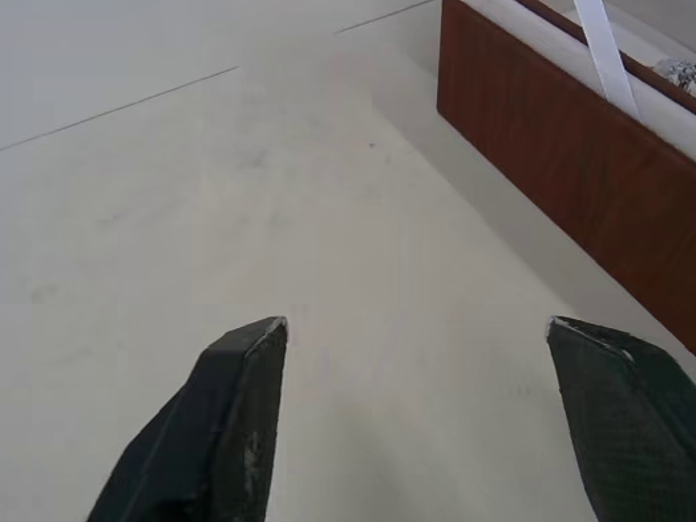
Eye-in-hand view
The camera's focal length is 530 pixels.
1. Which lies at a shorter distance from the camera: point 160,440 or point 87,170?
Should be point 160,440.
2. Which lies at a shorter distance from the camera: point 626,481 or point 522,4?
Should be point 626,481.
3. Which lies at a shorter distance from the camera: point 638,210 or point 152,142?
Should be point 638,210.
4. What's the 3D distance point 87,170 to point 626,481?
About 9.1 inches.
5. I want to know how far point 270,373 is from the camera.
It's about 3.2 inches away.
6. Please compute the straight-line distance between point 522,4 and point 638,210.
I get 2.9 inches.
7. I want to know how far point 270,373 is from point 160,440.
approx 0.9 inches
